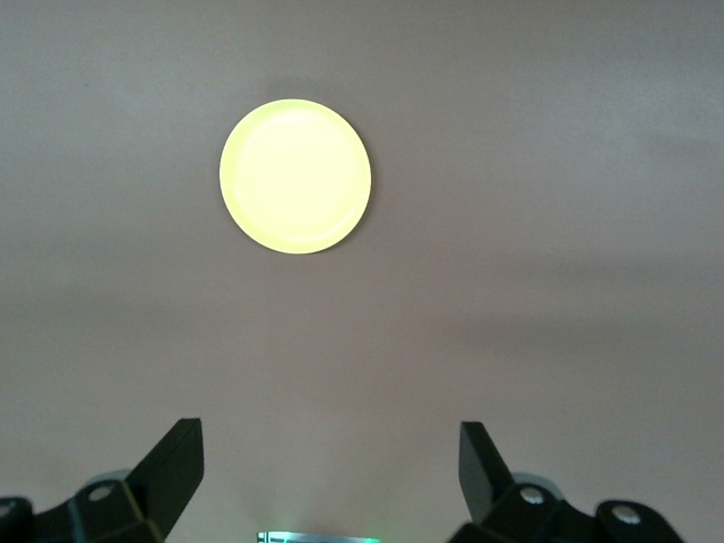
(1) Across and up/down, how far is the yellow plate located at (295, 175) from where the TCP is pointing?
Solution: Left: 7.1 centimeters and up: 13.6 centimeters
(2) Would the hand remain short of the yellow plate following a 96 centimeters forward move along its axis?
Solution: No
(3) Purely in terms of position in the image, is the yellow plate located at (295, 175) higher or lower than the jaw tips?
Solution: Higher
